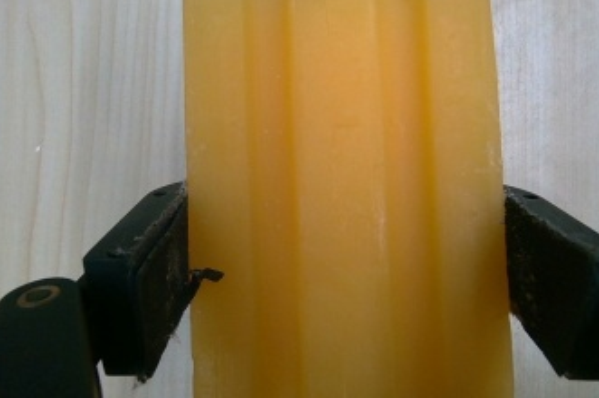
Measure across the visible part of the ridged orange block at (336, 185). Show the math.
Actual span ≈ 6.2 cm
Endpoints: (189, 190), (502, 180)
Span in pixels = sqrt((502 - 189)^2 + (190 - 180)^2) = 313 px
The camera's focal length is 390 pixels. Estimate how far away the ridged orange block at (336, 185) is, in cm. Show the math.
Distance from the camera = focal length * actual span / span in pixels = 390 * 6.2 / 313 = 7.7 cm
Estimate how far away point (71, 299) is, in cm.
6.2
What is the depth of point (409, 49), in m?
0.09
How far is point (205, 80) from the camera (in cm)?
9.1
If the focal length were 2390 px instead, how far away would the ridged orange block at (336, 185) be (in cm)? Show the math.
Distance from the camera = focal length * actual span / span in pixels = 2390 * 6.2 / 313 = 47.3 cm
